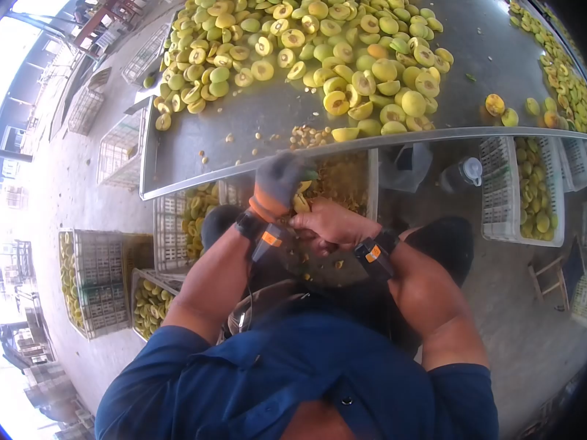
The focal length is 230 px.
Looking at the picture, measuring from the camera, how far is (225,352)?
0.679ft

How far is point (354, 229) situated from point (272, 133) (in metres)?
0.330

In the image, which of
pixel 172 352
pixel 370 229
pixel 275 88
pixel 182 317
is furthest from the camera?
pixel 275 88

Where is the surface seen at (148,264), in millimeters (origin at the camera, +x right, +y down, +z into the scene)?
(-708, 223, 939)

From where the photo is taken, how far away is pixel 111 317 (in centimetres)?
68.5

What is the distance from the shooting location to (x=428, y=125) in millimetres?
419

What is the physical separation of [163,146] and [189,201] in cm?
36.6

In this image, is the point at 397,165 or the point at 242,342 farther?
the point at 397,165

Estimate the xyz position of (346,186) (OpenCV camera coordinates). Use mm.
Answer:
(201, -126, 841)

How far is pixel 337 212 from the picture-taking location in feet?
1.155

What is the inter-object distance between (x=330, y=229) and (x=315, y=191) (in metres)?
0.517

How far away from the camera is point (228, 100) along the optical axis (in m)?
0.585

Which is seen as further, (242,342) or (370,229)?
(370,229)

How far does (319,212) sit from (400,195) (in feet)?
2.198

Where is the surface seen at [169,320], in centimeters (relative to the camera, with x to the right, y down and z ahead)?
(-19.0, 15.9, 29.0)

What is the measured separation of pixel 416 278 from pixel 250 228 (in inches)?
10.99

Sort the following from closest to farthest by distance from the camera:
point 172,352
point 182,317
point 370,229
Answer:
point 172,352 → point 182,317 → point 370,229

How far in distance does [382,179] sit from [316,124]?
46.1 centimetres

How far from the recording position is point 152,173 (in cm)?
63.2

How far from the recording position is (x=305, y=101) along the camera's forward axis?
0.520 meters

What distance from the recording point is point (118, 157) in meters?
1.132

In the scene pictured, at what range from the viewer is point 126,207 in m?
1.162

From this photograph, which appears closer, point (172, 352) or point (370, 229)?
point (172, 352)
